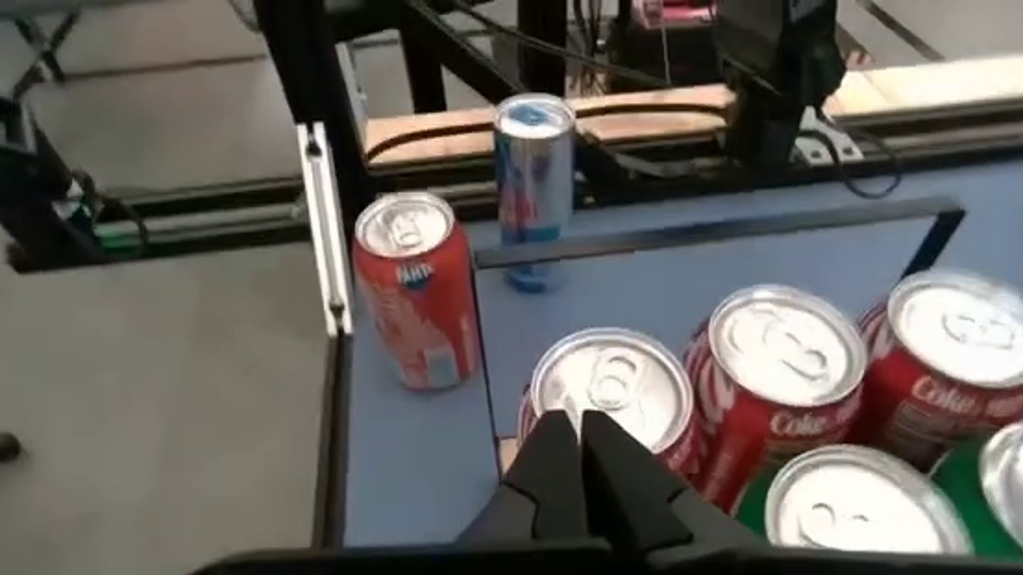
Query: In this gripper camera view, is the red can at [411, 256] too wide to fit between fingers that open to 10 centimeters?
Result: no
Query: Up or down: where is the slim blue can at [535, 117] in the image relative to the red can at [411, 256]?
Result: up
